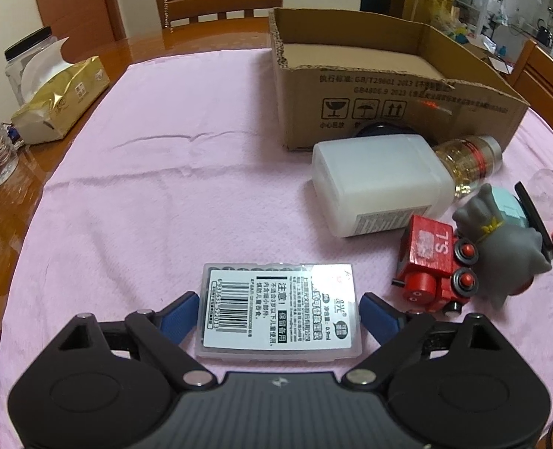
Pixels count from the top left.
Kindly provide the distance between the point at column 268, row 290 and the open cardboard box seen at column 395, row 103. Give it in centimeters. 16.6 cm
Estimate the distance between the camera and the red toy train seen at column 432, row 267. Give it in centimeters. 13.7 cm
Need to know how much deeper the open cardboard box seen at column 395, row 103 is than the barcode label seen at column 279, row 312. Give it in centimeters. 4.0 cm
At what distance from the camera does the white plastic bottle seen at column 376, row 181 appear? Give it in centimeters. 15.6 cm
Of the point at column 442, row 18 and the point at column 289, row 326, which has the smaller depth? The point at column 289, row 326
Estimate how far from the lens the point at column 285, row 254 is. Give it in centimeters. 17.5 cm
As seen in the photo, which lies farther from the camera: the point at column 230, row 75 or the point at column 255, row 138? The point at column 230, row 75
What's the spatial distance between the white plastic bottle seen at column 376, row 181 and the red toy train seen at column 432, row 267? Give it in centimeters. 6.0 cm
